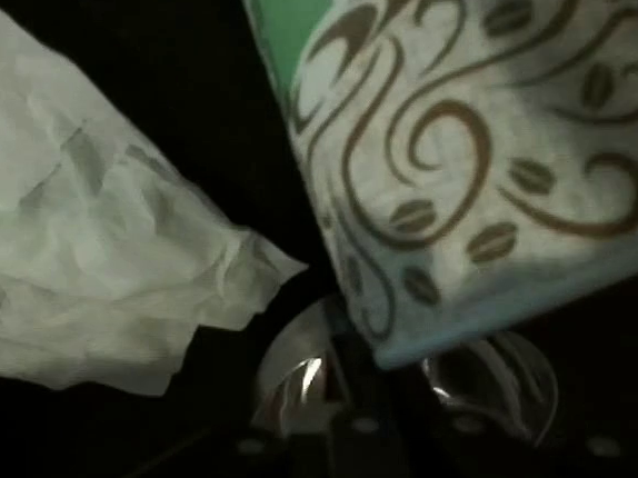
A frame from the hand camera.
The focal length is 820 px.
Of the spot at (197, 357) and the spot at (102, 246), the spot at (197, 357) is lower.
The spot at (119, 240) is 2.1 cm above the table.
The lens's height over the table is 25.3 cm.
